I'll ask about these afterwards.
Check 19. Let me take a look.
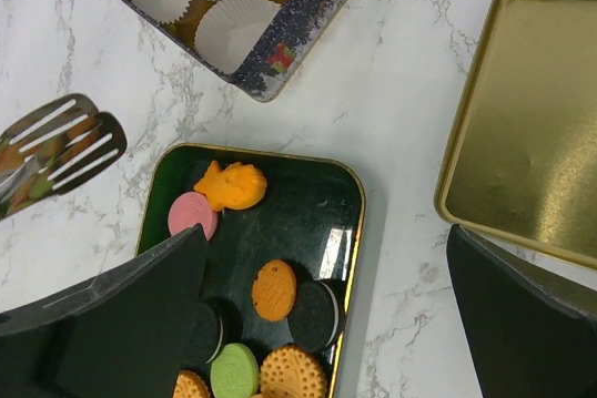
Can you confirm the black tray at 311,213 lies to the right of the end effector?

no

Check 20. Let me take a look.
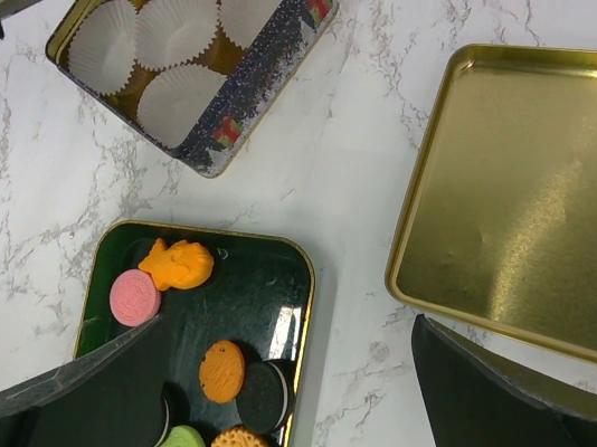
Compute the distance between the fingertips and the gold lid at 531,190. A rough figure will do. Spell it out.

one hundred ninety-eight millimetres

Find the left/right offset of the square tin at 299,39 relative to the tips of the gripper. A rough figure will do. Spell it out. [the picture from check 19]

left by nineteen millimetres

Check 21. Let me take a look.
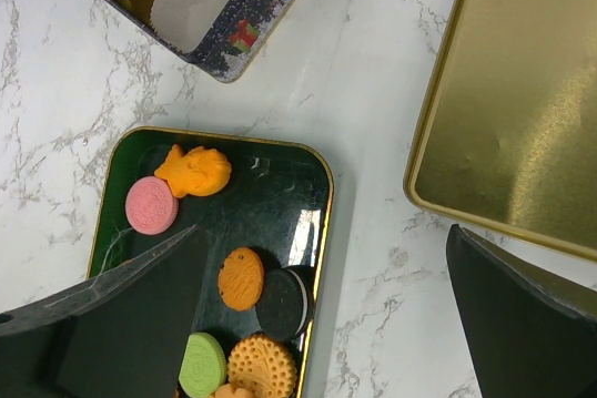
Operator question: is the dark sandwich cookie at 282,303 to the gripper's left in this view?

yes

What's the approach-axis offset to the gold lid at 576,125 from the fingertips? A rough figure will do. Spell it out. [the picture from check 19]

one hundred fifteen millimetres

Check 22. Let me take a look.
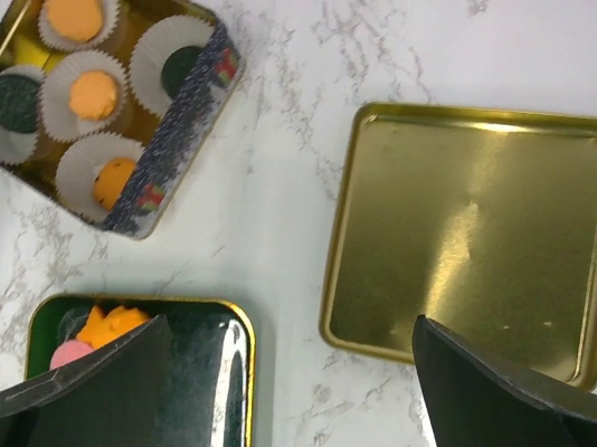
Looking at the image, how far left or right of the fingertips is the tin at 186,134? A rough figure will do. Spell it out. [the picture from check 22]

left by seventy-five millimetres

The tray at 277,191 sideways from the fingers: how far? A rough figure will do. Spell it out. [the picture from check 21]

left by thirty-four millimetres

